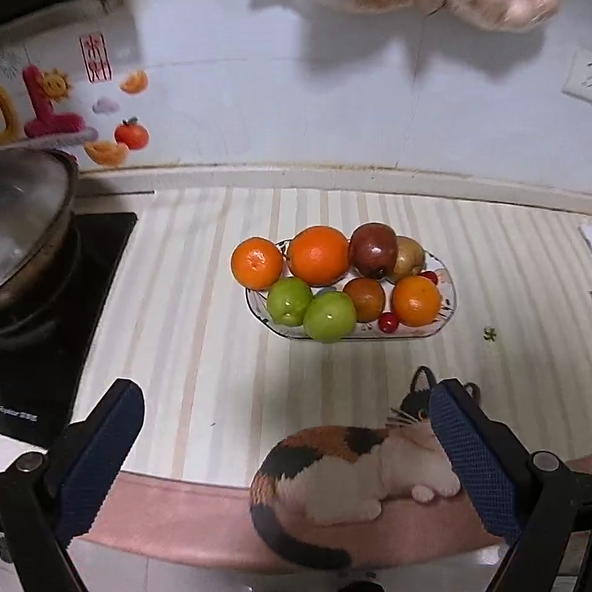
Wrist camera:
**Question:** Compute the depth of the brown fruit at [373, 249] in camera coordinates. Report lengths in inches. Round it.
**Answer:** 17 in.

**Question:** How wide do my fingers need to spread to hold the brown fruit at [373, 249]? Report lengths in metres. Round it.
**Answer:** 0.06 m.

